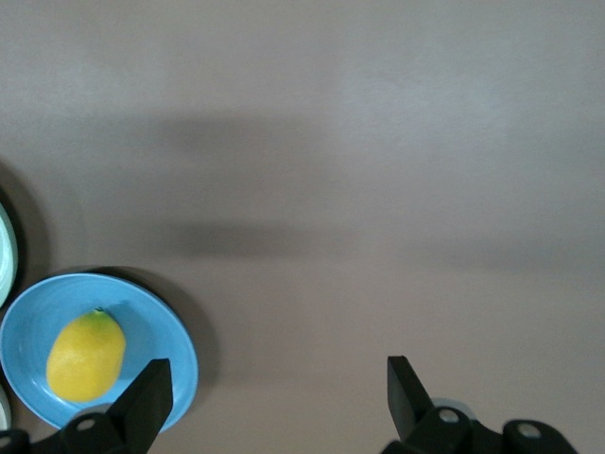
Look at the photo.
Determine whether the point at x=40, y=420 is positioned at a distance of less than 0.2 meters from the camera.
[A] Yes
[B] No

B

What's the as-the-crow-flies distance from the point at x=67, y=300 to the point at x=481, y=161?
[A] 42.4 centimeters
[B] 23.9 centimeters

A

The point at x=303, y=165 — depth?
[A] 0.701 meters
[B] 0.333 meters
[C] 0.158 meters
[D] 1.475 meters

B

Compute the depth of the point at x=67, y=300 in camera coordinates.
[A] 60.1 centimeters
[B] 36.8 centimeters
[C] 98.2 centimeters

B

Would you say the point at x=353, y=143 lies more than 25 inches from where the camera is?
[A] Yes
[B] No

B

